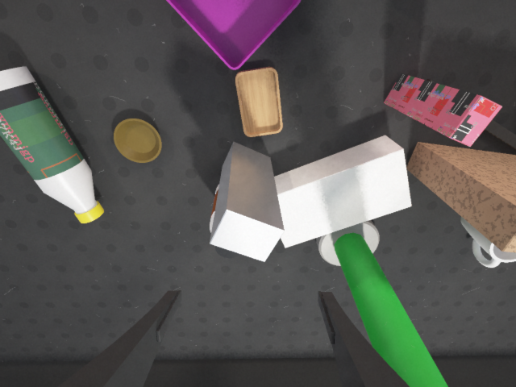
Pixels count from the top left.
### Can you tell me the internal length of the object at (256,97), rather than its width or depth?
About 6.7 cm.

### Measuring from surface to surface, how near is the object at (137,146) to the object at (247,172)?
About 7.6 cm.

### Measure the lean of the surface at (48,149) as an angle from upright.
About 48°.

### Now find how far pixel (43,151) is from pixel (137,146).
About 9.2 cm.

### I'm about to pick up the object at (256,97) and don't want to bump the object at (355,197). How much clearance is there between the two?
About 5.8 cm.

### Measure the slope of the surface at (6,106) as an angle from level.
About 22°.

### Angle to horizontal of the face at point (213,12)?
About 0°.

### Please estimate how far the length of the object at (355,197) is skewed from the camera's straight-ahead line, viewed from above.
About 72°.

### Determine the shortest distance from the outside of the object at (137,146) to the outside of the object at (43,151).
About 4.1 cm.

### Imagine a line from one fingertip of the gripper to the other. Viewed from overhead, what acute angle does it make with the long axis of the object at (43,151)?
About 77°.

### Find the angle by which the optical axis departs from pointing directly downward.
About 30°.

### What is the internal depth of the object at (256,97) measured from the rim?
About 0.8 cm.

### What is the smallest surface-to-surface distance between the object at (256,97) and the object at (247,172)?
About 1.6 cm.

